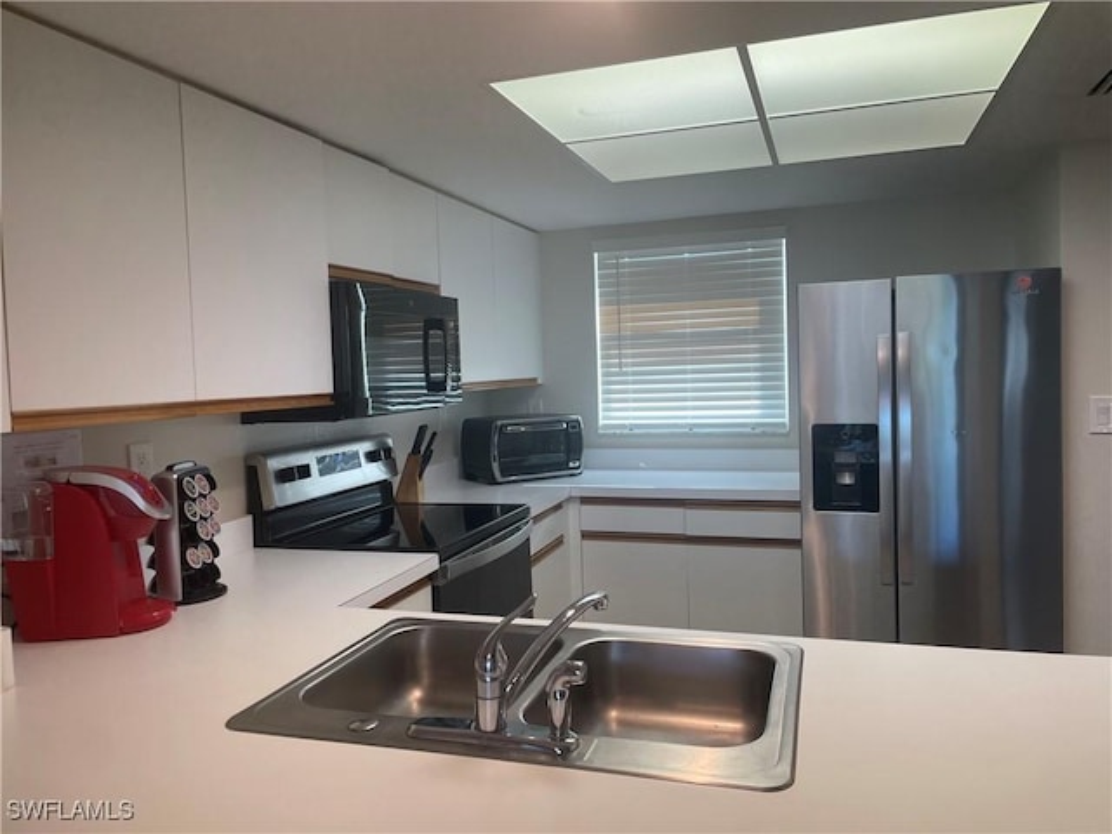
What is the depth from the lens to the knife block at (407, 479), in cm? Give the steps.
Opposite edges: (412, 454), (408, 503)
Physical span across the line of sight ≈ 19.5 cm
Span in the image = √((412 - 408)² + (503 - 454)²) = 49 px
Focal length ≈ 770 px
Distance from the camera = focal length · physical span / span in the image = 770 · 19.5 / 49 = 306.4 cm
